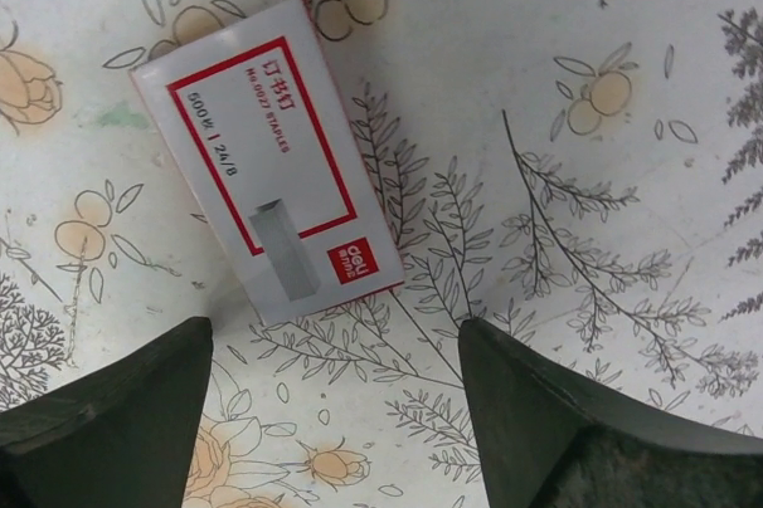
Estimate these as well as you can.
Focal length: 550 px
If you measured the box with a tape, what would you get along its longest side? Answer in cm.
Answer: Judging from the image, the box is about 6.8 cm long.
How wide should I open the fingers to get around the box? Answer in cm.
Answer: The box is roughly 3.8 cm across.
